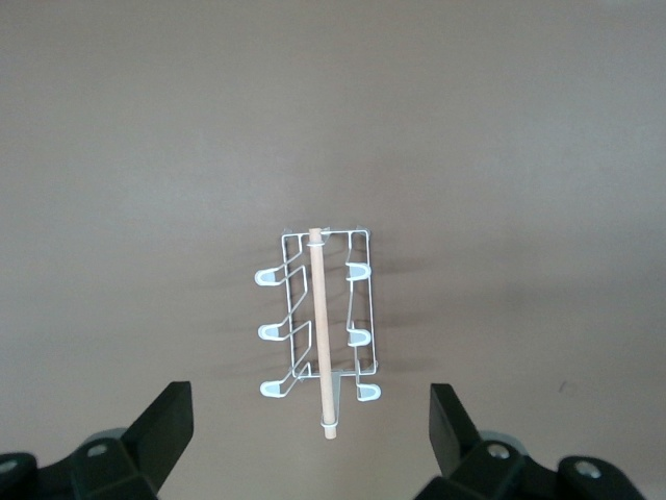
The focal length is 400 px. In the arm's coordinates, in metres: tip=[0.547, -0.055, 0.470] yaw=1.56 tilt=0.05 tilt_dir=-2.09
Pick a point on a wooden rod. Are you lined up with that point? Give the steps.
Wooden rod: pixel (315, 233)
Spot straight below the gripper: (343, 275)
Gap right in the image ~ -0.026 m
Gap up in the image ~ 0.068 m
Image right, in the arm's axes = (cos(yaw), sin(yaw)) = (cos(1.56), sin(1.56)) = (0.011, 1.000)
Image up, in the arm's axes = (-sin(yaw), cos(yaw)) = (-1.000, 0.011)
Move = gap right * image right + gap up * image up = -0.026 * (0.011, 1.000) + 0.068 * (-1.000, 0.011) = (-0.068, -0.025) m
New position = tip + move = (0.547, -0.055) + (-0.068, -0.025) = (0.479, -0.080) m
Distance to move = sqrt((-0.068)**2 + (-0.025)**2) = 0.072 m
Lined up (within 0.02 m)? 0.072 >= 0.02, so no
